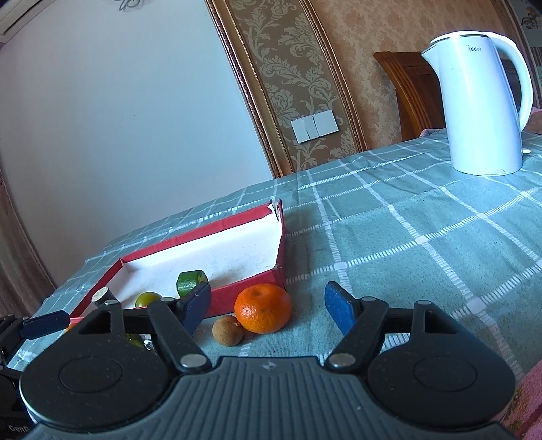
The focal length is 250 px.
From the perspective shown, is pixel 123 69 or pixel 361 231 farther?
pixel 123 69

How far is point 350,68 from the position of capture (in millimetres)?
864

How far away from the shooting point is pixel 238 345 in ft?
0.61

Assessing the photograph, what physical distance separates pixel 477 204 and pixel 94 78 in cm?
122.3

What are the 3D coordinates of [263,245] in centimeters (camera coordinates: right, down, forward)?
(-0.7, 2.5, 33.2)

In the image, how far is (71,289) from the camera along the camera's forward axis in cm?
45.1

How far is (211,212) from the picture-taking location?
60.2 centimetres

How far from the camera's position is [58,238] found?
865mm

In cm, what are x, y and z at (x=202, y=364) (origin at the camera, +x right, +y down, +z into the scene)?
(-1.6, 3.4, 5.3)

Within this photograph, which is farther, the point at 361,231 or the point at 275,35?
the point at 275,35

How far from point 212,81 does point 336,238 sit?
0.80 metres

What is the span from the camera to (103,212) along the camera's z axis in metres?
0.89

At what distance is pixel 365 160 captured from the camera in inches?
21.06

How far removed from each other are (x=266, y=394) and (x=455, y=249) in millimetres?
221

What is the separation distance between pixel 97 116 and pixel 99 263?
2.038 feet

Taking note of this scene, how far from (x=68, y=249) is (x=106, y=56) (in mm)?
862

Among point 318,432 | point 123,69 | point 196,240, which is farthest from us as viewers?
point 123,69

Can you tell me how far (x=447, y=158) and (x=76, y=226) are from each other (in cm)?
129.1

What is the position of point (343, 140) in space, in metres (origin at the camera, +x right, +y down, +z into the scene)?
(0.284, -0.323, 0.895)

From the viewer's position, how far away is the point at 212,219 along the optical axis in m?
0.54

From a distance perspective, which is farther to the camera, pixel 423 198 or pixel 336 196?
pixel 336 196

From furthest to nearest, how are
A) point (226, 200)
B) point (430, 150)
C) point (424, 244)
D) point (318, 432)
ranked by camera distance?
1. point (226, 200)
2. point (430, 150)
3. point (424, 244)
4. point (318, 432)

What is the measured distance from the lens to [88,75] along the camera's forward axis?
0.71 metres
